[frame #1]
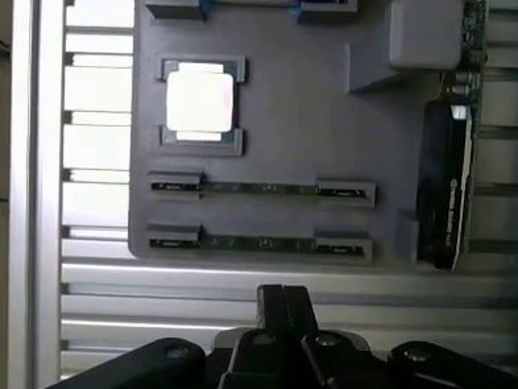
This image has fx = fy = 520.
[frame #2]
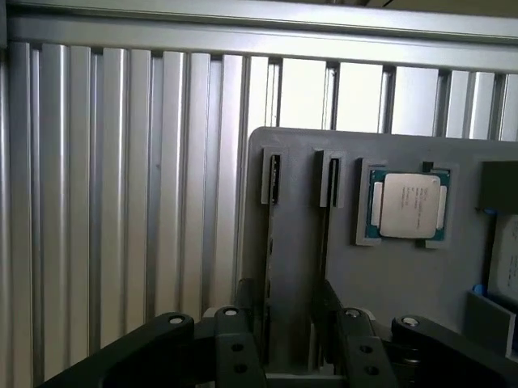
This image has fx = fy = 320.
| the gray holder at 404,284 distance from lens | 8.8 inches |
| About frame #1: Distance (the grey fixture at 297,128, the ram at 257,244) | 3.2 inches |
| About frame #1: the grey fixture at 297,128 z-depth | 13.4 inches |
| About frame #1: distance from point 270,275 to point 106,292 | 4.6 inches |
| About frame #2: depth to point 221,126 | 8.7 inches |
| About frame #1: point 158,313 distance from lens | 14.4 inches |
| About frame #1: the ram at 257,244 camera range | 13.8 inches |
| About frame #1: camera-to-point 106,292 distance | 14.5 inches |
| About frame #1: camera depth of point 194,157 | 13.5 inches |
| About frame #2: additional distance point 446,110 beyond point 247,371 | 5.9 inches |
